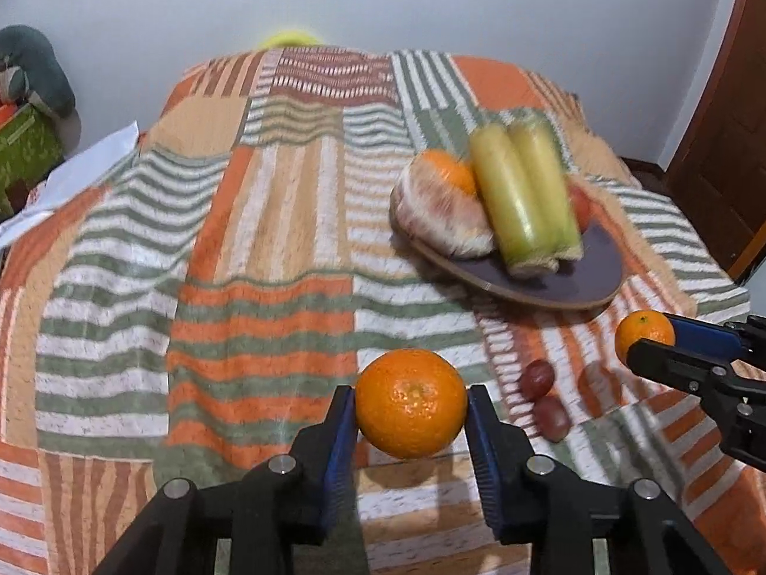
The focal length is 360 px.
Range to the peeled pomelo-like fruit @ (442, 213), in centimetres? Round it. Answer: Roughly 22 centimetres
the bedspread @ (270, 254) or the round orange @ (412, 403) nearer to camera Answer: The round orange
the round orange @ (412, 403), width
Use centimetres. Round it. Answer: Roughly 4 centimetres
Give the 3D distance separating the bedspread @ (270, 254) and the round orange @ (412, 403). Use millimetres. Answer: Roughly 169 millimetres
